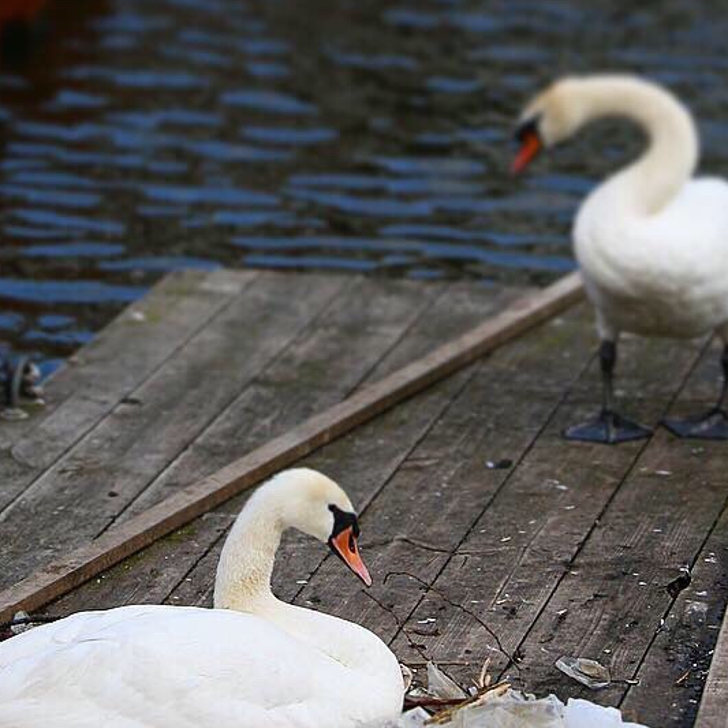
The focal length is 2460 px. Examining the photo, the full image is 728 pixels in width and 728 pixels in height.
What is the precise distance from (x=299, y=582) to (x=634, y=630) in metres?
1.07

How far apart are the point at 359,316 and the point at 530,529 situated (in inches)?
104

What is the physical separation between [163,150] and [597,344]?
4.65 m

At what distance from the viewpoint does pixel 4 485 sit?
8.32 metres

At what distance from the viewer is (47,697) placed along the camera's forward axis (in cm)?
571

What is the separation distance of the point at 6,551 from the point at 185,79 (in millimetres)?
8028

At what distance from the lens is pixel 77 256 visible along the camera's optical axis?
40.0 ft

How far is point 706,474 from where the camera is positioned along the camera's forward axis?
8.46 meters

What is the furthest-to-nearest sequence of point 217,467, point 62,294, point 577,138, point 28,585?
1. point 577,138
2. point 62,294
3. point 217,467
4. point 28,585

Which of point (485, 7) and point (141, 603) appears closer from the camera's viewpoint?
point (141, 603)

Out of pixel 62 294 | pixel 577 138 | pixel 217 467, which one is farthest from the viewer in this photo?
pixel 577 138

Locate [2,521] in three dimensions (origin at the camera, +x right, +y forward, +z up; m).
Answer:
(-1.18, 7.99, -0.51)

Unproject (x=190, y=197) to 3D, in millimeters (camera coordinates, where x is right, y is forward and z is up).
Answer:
(-926, 13192, 889)

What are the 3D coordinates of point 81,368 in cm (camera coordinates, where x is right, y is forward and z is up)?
(-110, 959, -2)

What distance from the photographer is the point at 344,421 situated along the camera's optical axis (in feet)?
28.8

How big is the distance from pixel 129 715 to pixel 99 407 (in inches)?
138

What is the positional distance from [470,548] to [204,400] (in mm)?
1844

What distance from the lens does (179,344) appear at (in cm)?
990

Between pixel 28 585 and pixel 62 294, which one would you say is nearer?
pixel 28 585

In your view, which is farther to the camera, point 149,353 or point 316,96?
point 316,96

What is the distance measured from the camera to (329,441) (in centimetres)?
870

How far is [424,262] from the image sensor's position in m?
12.2

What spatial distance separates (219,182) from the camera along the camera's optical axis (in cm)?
1346
